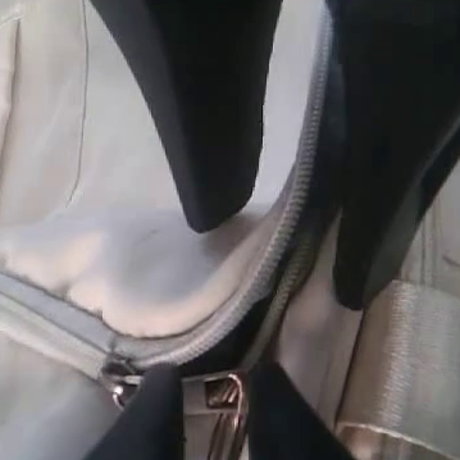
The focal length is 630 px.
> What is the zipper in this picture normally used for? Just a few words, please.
Opening and closing a bag
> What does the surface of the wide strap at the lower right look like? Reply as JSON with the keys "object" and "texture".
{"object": "wide strap", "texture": "woven, finely ribbed"}
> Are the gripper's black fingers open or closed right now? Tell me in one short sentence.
The gripper is open, with a gap between its fingers.
> how much left or right till im lined up with the webbing handle at (438, 391)
A rough figure will do.
2 in right.
